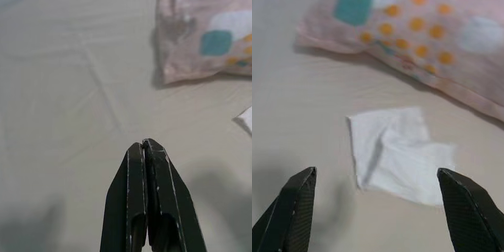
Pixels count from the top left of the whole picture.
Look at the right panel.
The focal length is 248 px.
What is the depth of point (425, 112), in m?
0.321
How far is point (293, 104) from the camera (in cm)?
34.9
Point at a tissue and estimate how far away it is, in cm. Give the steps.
Pixel: (397, 155)
Edge pixels: (353, 156), (453, 156)
Size in pixels = 453 − 353 = 100 px
Physical size ≈ 12.0 cm
Depth = focal length × physical size / size in pixels = 248 × 12.0 / 100 = 29.8 cm
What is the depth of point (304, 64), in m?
0.374
